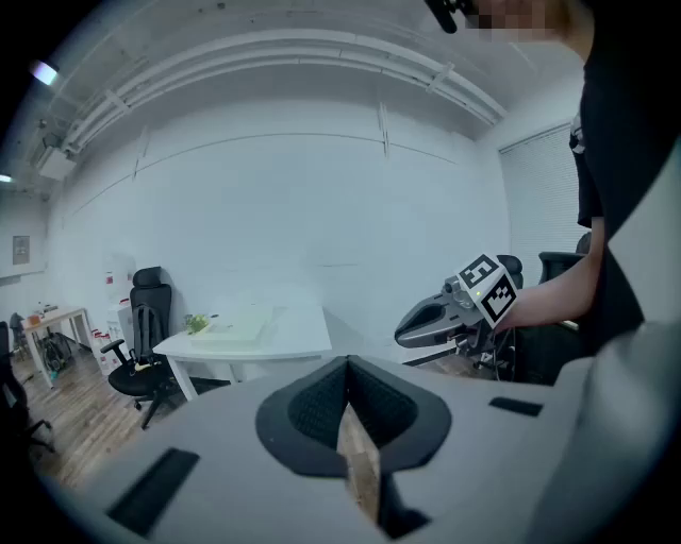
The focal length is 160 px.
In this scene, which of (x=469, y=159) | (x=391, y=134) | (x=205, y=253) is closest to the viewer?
(x=205, y=253)

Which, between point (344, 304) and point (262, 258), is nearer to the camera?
point (262, 258)

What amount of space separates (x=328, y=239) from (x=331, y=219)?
0.506 ft

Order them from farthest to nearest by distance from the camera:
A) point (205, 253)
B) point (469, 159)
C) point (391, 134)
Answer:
point (469, 159), point (391, 134), point (205, 253)

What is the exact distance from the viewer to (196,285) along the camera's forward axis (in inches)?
39.77

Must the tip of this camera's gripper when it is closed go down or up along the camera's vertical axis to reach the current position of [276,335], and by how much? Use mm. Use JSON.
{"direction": "down", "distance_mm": 259}

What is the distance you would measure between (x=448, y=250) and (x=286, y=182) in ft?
5.110

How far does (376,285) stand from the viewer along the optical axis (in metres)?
1.285

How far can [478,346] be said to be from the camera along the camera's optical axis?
19.8 cm

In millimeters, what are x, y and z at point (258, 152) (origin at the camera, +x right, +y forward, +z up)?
(-647, 994, 941)

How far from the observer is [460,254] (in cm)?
143.2

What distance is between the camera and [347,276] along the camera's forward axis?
4.039 feet

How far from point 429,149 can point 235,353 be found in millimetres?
2168

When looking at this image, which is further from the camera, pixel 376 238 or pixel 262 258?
pixel 376 238

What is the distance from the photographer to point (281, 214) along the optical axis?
1.089 meters

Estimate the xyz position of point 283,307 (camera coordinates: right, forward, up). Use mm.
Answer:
(-435, 1159, -263)

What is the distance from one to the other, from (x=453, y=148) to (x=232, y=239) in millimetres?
2378

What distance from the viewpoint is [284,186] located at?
1.068 m

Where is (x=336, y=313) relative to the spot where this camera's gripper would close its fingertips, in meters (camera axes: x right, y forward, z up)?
(-0.043, 1.136, -0.273)

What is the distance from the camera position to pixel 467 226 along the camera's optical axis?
1.420 m

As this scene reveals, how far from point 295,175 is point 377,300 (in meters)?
1.175

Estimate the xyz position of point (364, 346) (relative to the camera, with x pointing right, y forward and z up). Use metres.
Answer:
(0.203, 1.322, -0.649)

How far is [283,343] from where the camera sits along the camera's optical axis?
2.197 ft

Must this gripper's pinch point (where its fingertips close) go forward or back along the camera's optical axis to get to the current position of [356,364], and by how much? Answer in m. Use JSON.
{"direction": "back", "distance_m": 0.019}

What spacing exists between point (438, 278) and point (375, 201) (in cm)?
94.2

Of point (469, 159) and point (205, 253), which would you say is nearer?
point (205, 253)

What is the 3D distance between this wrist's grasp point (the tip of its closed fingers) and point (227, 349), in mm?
729
